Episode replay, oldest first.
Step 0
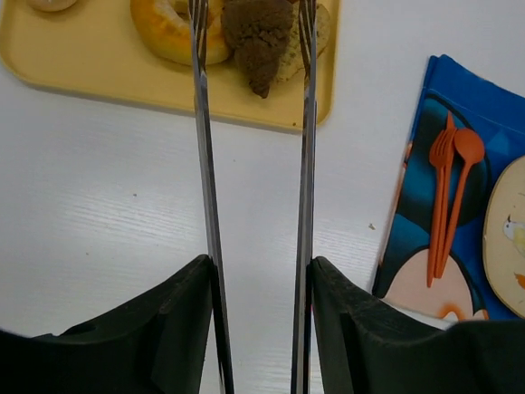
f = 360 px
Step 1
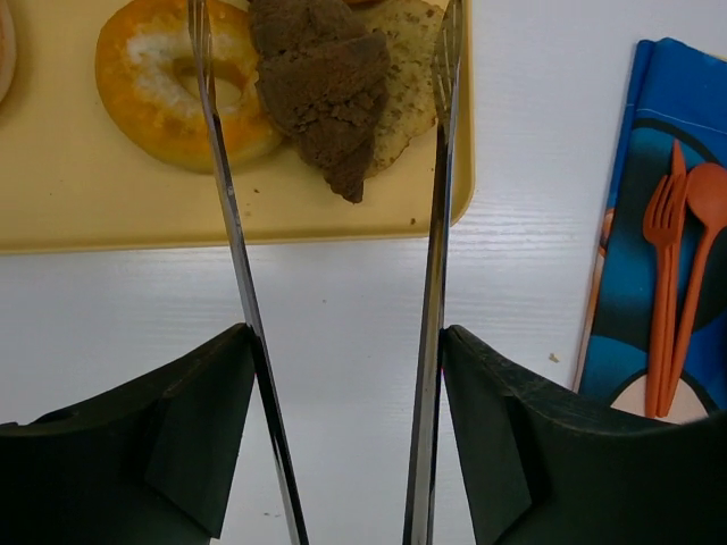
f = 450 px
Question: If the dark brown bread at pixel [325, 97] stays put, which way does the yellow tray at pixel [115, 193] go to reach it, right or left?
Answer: Right.

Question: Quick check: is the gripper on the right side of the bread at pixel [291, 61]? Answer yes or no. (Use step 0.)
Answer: No.

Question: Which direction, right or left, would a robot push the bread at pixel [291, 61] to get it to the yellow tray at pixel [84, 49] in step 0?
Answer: Left.

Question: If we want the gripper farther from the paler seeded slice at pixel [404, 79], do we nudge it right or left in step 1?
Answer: Left.

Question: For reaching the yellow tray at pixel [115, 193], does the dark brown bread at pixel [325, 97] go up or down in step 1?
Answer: Down.

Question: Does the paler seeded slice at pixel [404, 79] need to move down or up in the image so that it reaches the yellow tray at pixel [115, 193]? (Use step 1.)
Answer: Down.

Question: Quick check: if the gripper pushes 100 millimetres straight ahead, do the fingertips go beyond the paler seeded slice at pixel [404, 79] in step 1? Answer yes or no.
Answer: No.

